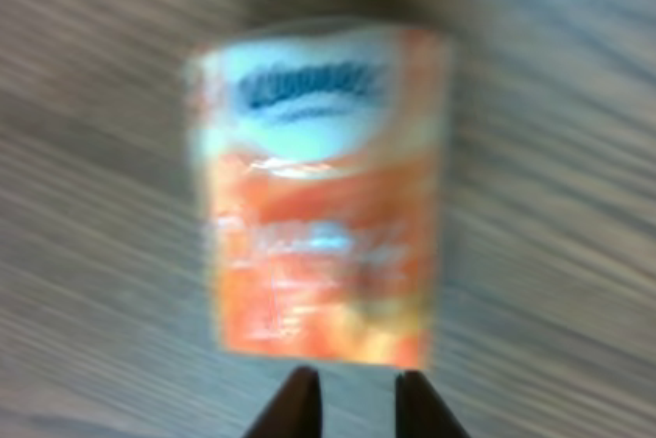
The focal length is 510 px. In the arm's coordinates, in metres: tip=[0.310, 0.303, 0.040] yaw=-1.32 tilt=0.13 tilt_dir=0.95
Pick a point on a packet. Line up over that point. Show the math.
Packet: at (317, 94)
Spot straight below the gripper: (378, 283)
Offset right in the picture ≈ -0.009 m
Offset up in the picture ≈ 0.055 m
Picture right, in the arm's axes = (cos(yaw), sin(yaw)) = (cos(-1.32), sin(-1.32)) = (0.248, -0.969)
Picture up, in the arm's axes = (-sin(yaw), cos(yaw)) = (0.969, 0.248)
Move = offset right × picture right + offset up × picture up = -0.009 × (0.248, -0.969) + 0.055 × (0.969, 0.248) = (0.051, 0.022) m
Goal = tip + move = (0.310, 0.303) + (0.051, 0.022) = (0.361, 0.325) m
Distance to move = √(0.051² + 0.022²) = 0.056 m
Lined up before the move (within 0.02 m)? 0.056 ≥ 0.02, so no
